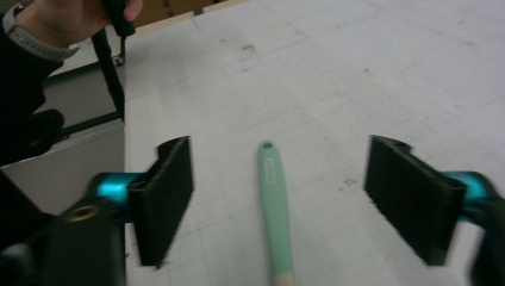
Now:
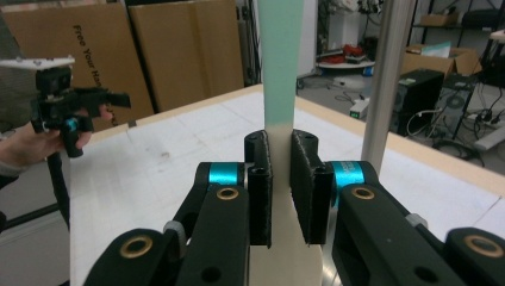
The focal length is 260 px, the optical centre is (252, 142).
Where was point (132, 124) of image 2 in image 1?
[198, 12]
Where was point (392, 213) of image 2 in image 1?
on the gripper
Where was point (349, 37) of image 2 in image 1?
out of view
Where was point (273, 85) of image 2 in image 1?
moved
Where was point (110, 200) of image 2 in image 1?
[175, 106]
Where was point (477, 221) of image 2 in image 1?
out of view
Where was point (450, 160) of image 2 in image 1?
out of view
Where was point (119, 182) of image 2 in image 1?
[187, 83]
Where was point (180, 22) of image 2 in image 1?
out of view
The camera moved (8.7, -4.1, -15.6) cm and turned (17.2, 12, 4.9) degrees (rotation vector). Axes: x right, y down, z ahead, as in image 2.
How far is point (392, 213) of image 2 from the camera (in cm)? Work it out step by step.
Same point in image 1: it moves with the camera, so can't triangulate
Estimated depth ≈ 5.7 cm
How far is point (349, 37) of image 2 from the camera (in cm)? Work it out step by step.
Same point in image 1: out of view, so can't triangulate
Estimated depth ≈ 284.6 cm
